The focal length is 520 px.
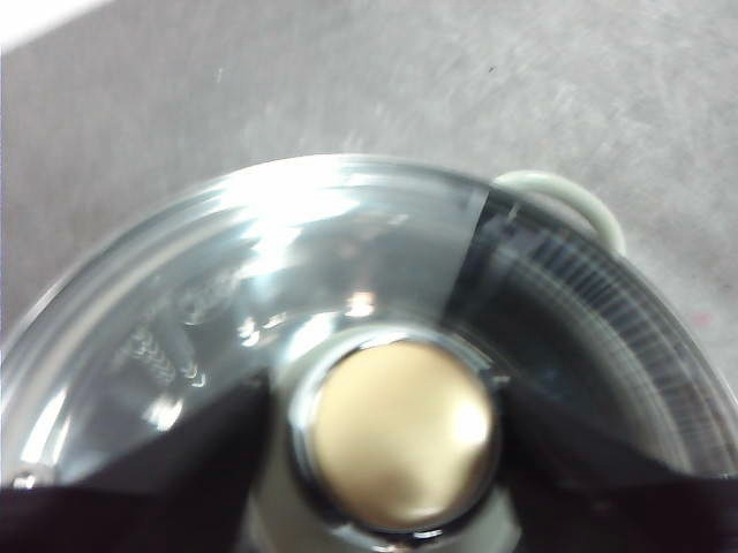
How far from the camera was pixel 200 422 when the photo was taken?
9.9cm

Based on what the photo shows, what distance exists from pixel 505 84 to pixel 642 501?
0.430m

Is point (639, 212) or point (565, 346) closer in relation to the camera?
point (565, 346)

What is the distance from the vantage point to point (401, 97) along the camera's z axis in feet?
1.401

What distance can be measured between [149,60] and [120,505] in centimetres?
43.2

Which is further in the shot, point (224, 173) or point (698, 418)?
point (224, 173)

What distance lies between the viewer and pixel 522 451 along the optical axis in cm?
10.3

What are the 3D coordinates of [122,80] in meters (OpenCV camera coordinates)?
(-0.196, -0.152, 0.406)

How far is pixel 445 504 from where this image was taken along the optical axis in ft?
0.344

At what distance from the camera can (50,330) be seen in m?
0.169

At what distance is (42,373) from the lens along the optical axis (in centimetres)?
16.7

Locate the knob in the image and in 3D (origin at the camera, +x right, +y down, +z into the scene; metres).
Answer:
(404, 431), at (0.006, 0.033, 0.112)

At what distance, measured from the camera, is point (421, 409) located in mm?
114

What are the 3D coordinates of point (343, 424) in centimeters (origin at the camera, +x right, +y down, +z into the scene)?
(-0.7, 3.1, 11.1)

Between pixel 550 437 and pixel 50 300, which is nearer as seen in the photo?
pixel 550 437

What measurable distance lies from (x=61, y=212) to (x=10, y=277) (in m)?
0.052

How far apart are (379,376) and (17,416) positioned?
0.394 ft

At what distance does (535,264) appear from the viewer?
21.3 centimetres
